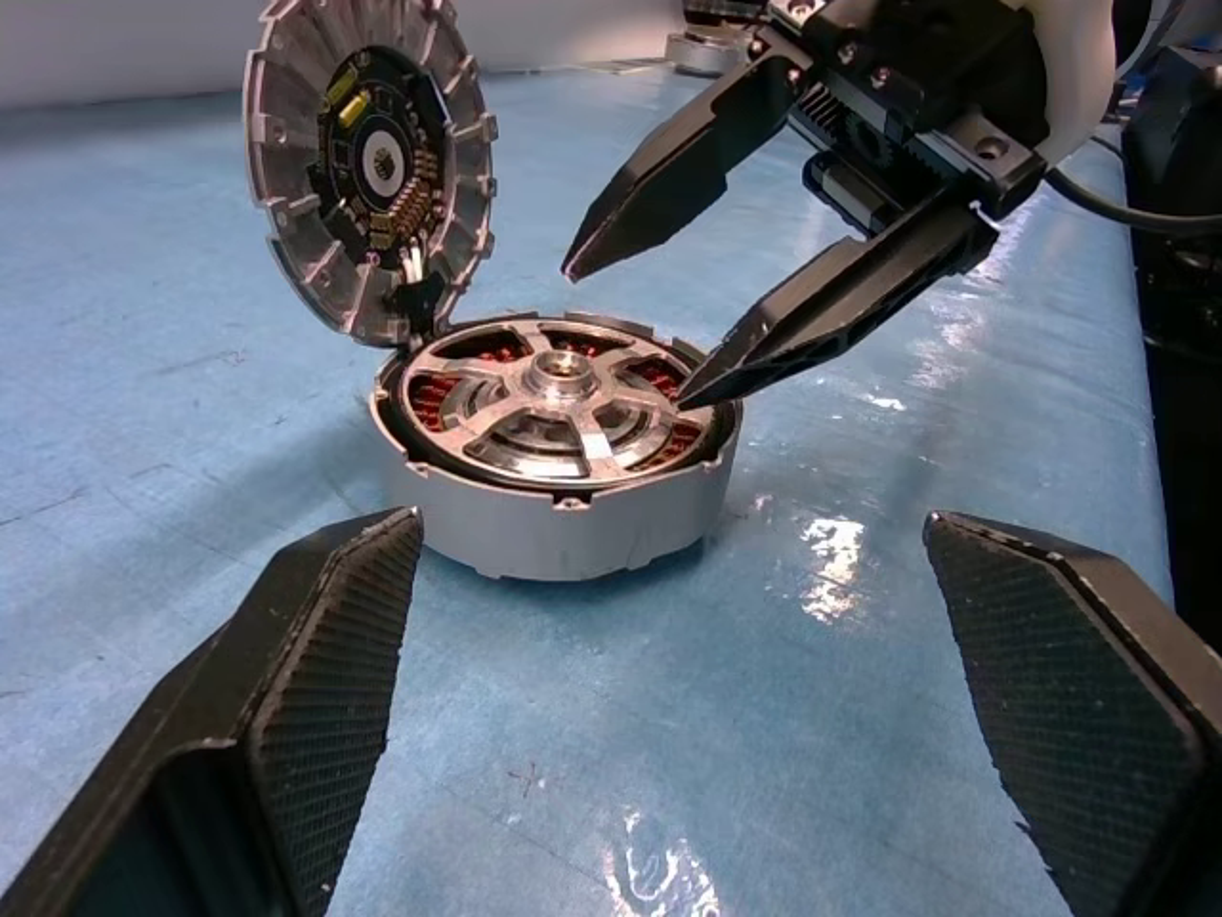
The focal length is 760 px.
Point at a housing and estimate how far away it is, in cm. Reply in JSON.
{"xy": [575, 526], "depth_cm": 15.8}
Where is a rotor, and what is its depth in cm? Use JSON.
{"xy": [558, 400], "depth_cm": 19.0}
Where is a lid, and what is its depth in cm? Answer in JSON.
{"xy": [373, 161], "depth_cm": 18.4}
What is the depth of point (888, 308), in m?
0.16
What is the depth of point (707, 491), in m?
0.17
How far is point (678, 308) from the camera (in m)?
0.32
